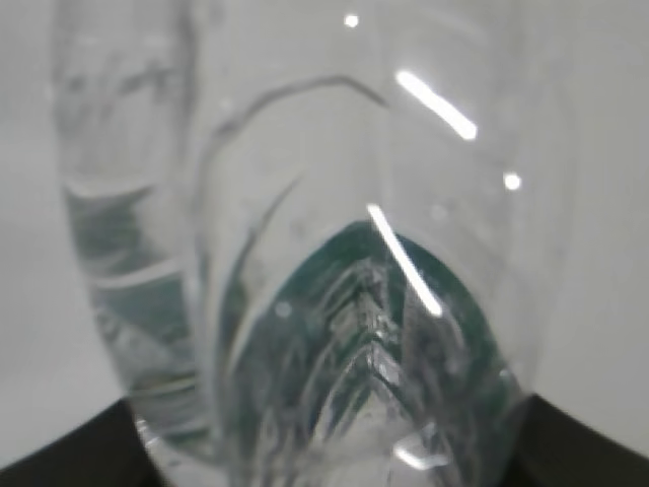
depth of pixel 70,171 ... 313 mm.
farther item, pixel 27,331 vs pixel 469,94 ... Pixel 469,94.
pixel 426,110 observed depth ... 355 mm.
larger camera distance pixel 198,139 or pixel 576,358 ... Pixel 576,358.
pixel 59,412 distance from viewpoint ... 337 mm.
